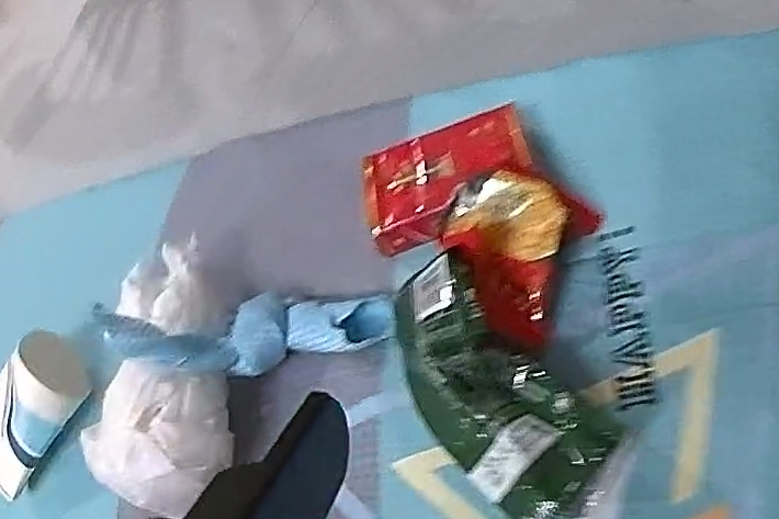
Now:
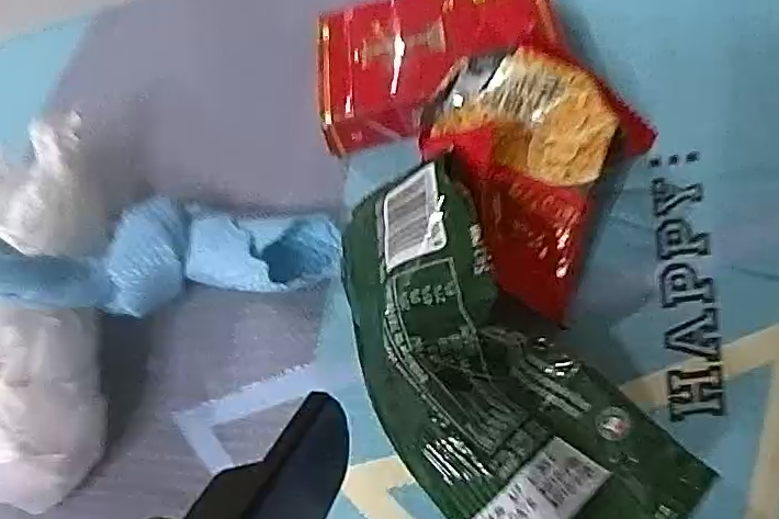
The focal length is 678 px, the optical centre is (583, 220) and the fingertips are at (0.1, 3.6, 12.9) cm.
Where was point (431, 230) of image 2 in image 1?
[443, 295]
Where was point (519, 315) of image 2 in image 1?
[505, 343]
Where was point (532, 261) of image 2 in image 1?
[516, 312]
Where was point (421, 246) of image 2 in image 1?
[437, 305]
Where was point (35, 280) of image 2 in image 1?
[181, 351]
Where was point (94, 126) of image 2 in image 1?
[208, 248]
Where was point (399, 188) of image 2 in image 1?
[425, 272]
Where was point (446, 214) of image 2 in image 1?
[453, 285]
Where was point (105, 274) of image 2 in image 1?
[231, 347]
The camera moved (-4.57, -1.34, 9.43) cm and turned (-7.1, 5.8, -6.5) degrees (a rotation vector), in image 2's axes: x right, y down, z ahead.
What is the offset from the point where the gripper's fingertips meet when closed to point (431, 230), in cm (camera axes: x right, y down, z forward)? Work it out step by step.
In image 1: (443, 295)
Lens distortion: small
Without the rotation = (443, 295) rotated by (7.1, -5.8, 6.5) degrees = (368, 191)
Parallax in x = 368 - 431 = -63 px
Pixels from centre = 368 - 583 = -215 px
Depth = (focal length * move right - pixels from centre * move ahead) / parallax = (678 * (-4.57) - (-215) * 9.43) / (-63) = (-3098.46 - (-2027.45)) / (-63) = -1071.01 / (-63) = 17.0 cm
Right of the camera = (x - centre x) * depth / focal length = (431 - 583) * 17.0 / 678 = -3.8 cm
Down from the camera = (y - centre y) * depth / focal length = (230 - 220) * 17.0 / 678 = 0.3 cm
From the fingertips = (right, down, depth) - fingertips = (-3.8, 0.3, 17.0) - (0.1, 3.6, 12.9) = (-3.9, -3.3, 4.1) cm
Between the fingers? no
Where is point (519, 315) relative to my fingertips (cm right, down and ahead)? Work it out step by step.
In image 1: (505, 343)
Lens distortion: small
Without the rotation = (505, 343) rotated by (7.1, -5.8, 6.5) degrees = (427, 246)
Parallax in x = 427 - 519 = -92 px
Pixels from centre = 427 - 583 = -156 px
Depth = (focal length * move right - pixels from centre * move ahead) / parallax = (678 * (-4.57) - (-156) * 9.43) / (-92) = (-3098.46 - (-1471.08)) / (-92) = -1627.38 / (-92) = 17.7 cm
Right of the camera = (x - centre x) * depth / focal length = (519 - 583) * 17.7 / 678 = -1.7 cm
Down from the camera = (y - centre y) * depth / focal length = (315 - 220) * 17.7 / 678 = 2.5 cm
From the fingertips = (right, down, depth) - fingertips = (-1.7, 2.5, 17.7) - (0.1, 3.6, 12.9) = (-1.8, -1.1, 4.8) cm
Between the fingers? no
